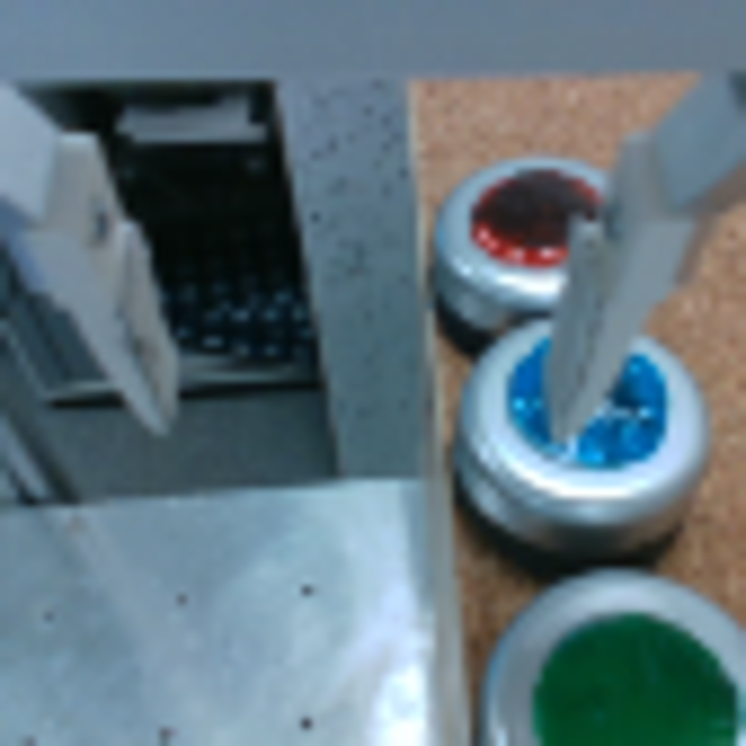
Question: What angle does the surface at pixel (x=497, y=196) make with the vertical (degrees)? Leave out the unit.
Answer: 87

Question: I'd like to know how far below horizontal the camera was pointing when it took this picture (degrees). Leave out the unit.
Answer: 51

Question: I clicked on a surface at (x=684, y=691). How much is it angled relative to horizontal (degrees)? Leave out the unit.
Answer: 3

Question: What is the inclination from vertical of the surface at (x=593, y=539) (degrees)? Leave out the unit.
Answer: 11

